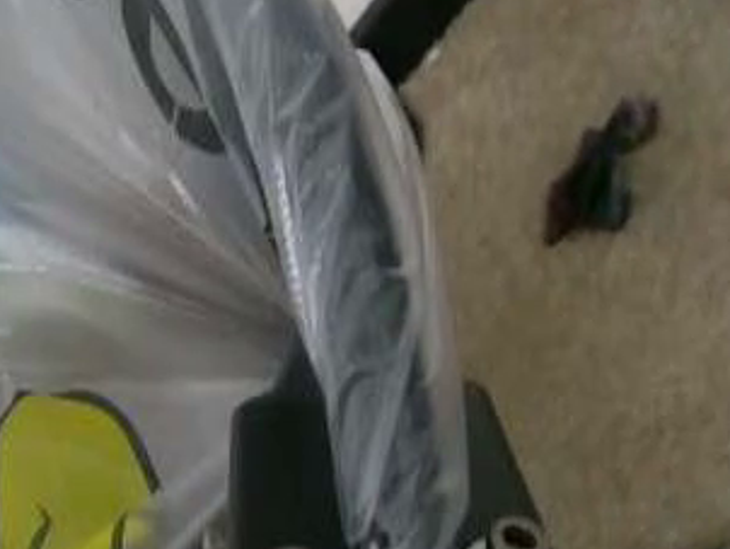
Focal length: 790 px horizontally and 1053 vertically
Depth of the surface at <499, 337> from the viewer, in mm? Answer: 430mm
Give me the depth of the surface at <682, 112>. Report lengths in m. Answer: 0.405m
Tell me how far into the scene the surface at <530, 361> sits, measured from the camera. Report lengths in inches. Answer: 16.4in
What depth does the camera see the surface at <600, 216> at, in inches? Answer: 16.3in
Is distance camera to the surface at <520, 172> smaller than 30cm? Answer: no
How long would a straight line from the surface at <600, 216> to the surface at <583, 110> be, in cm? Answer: 4.9cm
